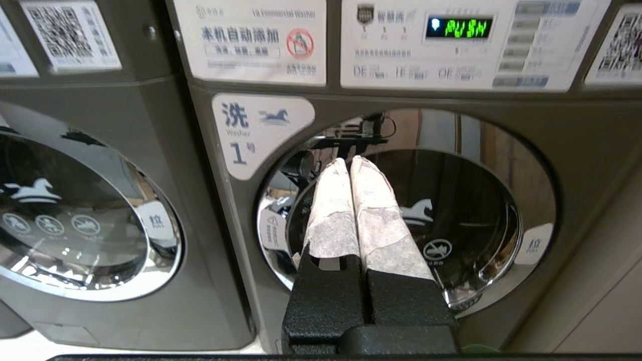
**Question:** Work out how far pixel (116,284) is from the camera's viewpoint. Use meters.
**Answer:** roughly 0.791 meters

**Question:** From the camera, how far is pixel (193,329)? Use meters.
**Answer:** roughly 0.945 meters

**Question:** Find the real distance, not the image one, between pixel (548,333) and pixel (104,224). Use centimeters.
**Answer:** roughly 105.9 centimeters

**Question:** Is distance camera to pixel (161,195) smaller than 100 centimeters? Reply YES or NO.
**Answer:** YES

